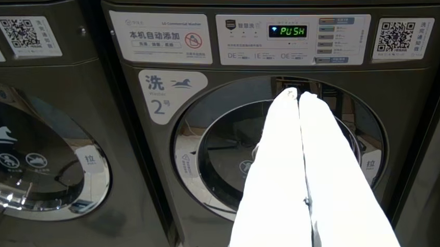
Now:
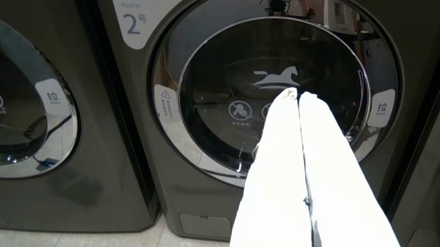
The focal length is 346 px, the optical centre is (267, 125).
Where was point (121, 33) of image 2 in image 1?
[149, 113]
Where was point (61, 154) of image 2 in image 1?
[95, 201]
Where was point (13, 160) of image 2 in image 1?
[56, 207]
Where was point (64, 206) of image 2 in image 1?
[95, 241]
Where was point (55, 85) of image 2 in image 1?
[92, 150]
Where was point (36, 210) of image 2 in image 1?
[70, 245]
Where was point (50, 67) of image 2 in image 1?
[88, 137]
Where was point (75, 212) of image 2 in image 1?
[104, 246]
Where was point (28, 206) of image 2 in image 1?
[64, 242]
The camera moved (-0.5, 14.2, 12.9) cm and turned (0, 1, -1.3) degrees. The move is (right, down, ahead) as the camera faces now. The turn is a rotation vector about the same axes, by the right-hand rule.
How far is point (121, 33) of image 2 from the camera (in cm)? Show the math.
Same point in image 1: (149, 113)
Lens distortion: small
Without the rotation = (149, 113) rotated by (0, -1, 1.3) degrees = (143, 110)
Shift in y = 110 - 33 = 77 px
Pixels from centre = 110 - 125 = -15 px
Depth = (focal length * move down - pixels from centre * move ahead) / shift = (346 * 14.2 - (-15) * 12.9) / 77 = (4913.2 - (-193.5)) / 77 = 5106.7 / 77 = 66.3 cm
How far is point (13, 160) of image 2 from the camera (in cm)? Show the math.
Same point in image 1: (56, 207)
Lens distortion: small
Without the rotation = (56, 207) rotated by (0, -1, 1.3) degrees = (46, 203)
Shift in y = 203 - 160 = 43 px
Pixels from centre = 203 - 125 = 78 px
Depth = (focal length * move down - pixels from centre * move ahead) / shift = (346 * 14.2 - 78 * 12.9) / 43 = (4913.2 - 1006.2) / 43 = 3907 / 43 = 90.9 cm
